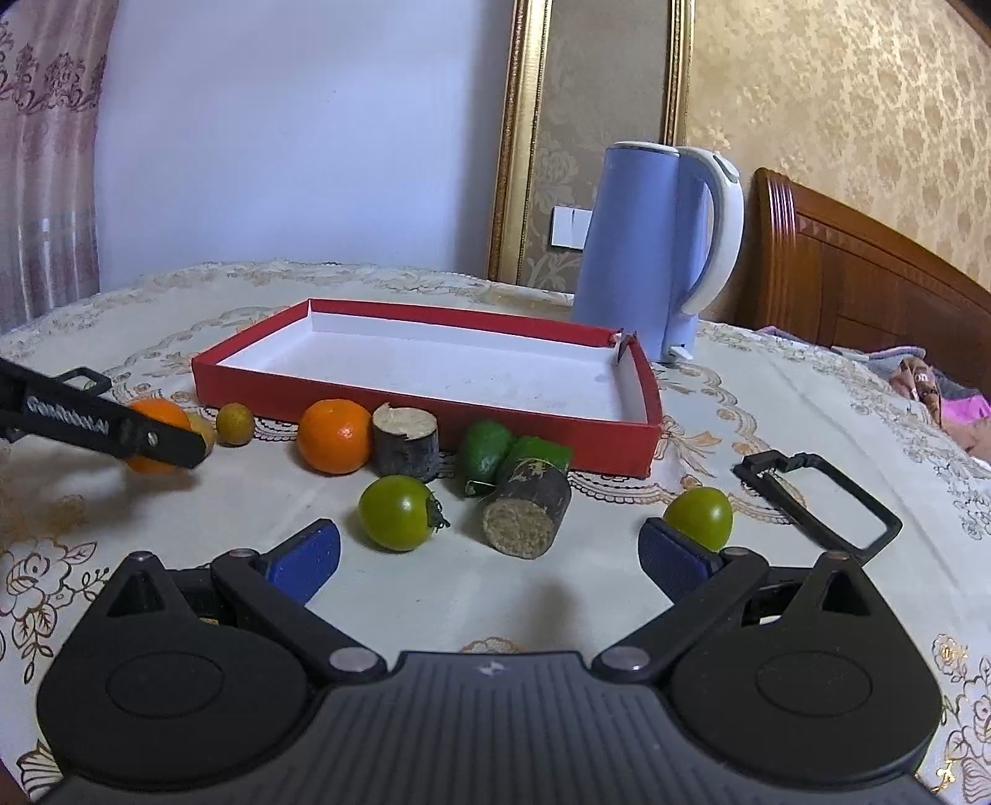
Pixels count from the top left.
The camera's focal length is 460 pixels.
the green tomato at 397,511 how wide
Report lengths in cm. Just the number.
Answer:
3.4
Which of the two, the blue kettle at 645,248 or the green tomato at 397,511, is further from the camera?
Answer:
blue kettle
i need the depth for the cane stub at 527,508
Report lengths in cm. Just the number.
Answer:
18.8
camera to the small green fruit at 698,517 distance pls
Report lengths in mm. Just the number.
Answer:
190
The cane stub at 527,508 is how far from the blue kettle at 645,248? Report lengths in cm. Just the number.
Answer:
33.5
